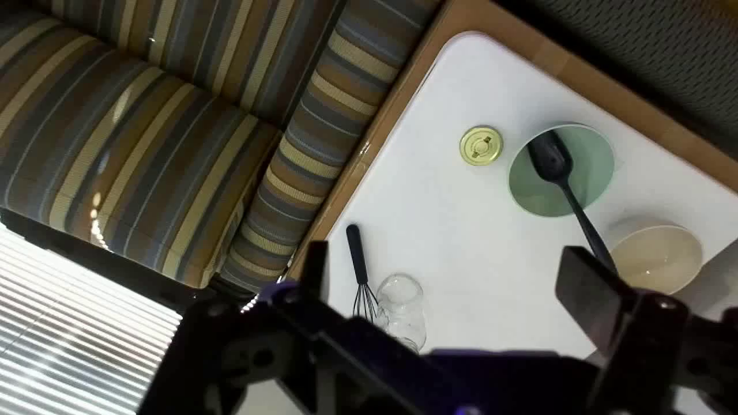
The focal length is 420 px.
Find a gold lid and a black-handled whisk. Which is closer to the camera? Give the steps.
Gold lid: at (481, 146), depth ≈ 68.2 cm
Black-handled whisk: at (358, 254), depth ≈ 79.8 cm
Depths: 68.2 < 79.8
Closer: gold lid
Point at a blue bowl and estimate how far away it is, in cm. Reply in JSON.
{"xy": [597, 158], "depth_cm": 63.9}
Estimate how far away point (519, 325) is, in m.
0.872
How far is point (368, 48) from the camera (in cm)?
68.5
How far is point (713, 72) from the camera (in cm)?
65.4
